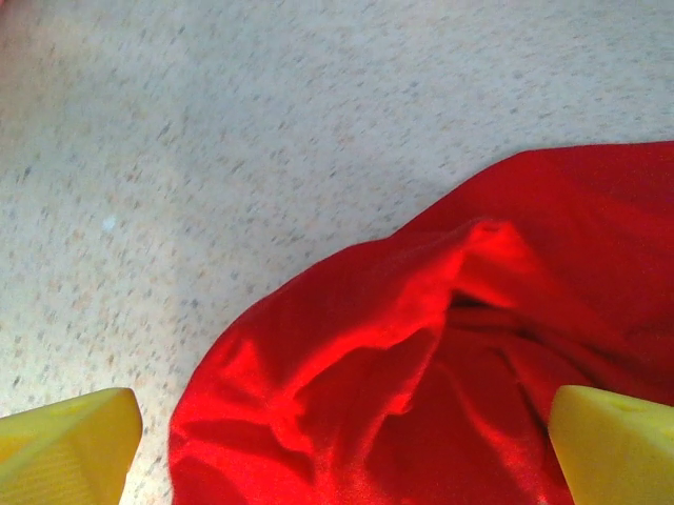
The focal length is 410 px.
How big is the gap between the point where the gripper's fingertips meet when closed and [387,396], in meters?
0.059

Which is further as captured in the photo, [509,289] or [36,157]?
[36,157]

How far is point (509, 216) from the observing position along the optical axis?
0.810ft

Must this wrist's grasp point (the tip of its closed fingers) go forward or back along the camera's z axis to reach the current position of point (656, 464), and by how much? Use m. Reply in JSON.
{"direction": "back", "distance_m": 0.029}

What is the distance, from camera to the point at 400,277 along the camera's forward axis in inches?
5.94

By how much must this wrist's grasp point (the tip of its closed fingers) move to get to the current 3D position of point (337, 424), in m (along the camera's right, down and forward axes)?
(-0.002, 0.026, 0.055)

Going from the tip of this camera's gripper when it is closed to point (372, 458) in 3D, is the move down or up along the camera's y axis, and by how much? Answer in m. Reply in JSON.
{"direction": "down", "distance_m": 0.037}

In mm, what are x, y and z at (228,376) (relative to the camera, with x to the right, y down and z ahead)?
(-46, 49, 170)

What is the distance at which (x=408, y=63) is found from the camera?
0.294 m

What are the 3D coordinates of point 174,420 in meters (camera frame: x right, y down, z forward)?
(-0.070, 0.070, 0.174)

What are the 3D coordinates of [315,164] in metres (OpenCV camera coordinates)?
(-0.015, -0.059, 0.262)

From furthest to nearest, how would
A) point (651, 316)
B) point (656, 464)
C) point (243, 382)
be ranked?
point (651, 316) → point (243, 382) → point (656, 464)

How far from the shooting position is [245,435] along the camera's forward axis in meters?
0.169

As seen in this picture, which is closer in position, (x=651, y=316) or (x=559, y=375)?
(x=559, y=375)

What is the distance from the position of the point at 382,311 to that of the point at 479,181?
0.474 feet

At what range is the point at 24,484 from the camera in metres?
0.062

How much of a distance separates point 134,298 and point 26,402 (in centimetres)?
7.1

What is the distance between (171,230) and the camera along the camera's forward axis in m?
0.242

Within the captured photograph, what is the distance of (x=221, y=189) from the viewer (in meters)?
0.253

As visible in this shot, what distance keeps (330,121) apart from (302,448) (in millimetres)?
199

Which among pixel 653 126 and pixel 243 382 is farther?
pixel 653 126

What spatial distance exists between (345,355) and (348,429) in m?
0.026

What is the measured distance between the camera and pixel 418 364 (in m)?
0.154

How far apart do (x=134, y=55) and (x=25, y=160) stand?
100 mm

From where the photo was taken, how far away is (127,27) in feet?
0.945

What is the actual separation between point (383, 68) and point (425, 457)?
0.249 meters

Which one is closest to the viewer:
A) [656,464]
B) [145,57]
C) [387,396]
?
[656,464]
